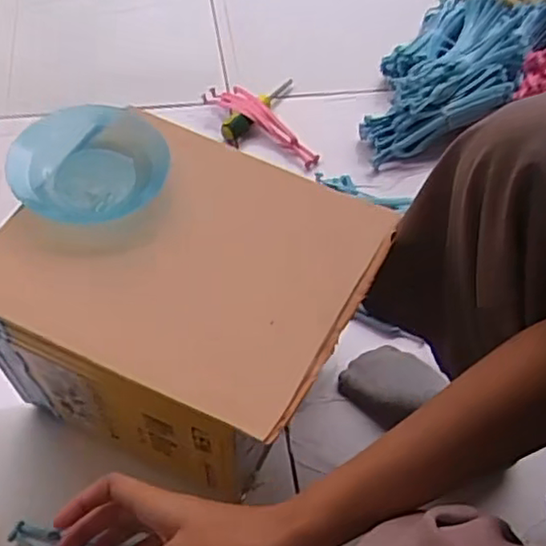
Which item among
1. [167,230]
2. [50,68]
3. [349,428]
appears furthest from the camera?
[50,68]

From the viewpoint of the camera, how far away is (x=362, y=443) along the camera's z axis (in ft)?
2.19

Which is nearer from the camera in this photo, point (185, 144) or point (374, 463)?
point (374, 463)

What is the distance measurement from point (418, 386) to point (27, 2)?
0.99 meters

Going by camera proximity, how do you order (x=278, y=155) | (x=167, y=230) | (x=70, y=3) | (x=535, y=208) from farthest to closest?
(x=70, y=3) > (x=278, y=155) > (x=167, y=230) > (x=535, y=208)

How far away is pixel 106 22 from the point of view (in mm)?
1294

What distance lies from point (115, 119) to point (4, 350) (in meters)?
0.22

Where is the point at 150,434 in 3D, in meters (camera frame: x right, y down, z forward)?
(-0.109, 0.144, 0.559)

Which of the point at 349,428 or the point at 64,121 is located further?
the point at 349,428

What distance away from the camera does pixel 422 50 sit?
96.3cm

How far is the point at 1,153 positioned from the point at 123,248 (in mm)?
554

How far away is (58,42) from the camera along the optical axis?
4.356 feet

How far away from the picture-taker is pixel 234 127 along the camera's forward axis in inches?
35.91

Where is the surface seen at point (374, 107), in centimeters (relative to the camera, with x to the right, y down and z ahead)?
(15.8, -25.2, 102.7)

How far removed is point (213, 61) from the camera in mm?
1523

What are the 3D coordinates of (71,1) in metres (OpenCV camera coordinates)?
(-0.358, -0.478, 1.225)

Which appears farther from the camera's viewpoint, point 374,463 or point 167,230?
point 167,230

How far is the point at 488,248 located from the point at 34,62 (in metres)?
1.21

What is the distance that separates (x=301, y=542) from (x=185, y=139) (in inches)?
14.29

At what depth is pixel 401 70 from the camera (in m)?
0.95

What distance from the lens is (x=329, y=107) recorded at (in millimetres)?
1001

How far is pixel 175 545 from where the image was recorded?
318 millimetres

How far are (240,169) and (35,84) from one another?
1.02 meters
